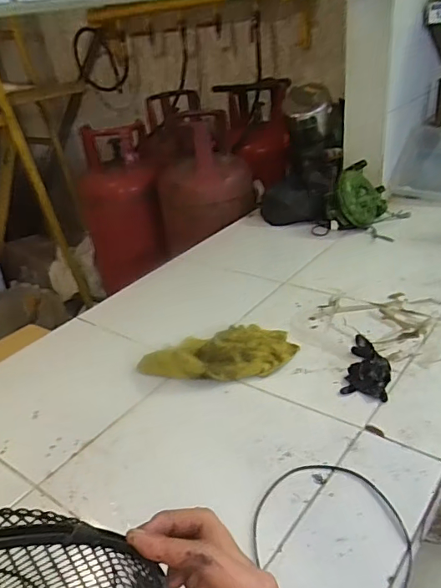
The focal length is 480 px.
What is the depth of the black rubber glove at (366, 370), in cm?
95.7
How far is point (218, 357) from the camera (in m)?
1.00
